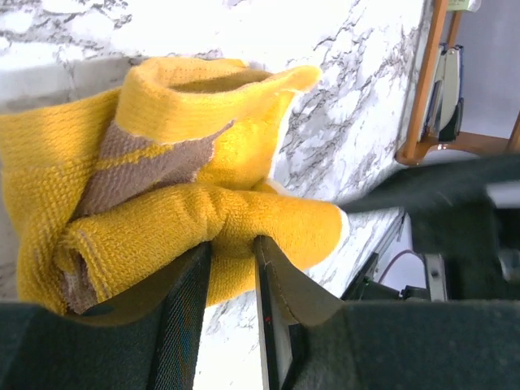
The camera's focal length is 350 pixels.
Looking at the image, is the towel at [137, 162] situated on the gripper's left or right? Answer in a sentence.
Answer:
To bring the tool in line with the towel, nudge it left.
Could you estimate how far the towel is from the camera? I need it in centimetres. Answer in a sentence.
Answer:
The distance from the camera to the towel is 10.6 centimeters.
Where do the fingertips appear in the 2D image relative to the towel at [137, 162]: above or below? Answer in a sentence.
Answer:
In the 2D image, the fingertips are below the towel at [137, 162].
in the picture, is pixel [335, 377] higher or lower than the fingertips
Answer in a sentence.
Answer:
In the picture, pixel [335, 377] appears lower than the fingertips.
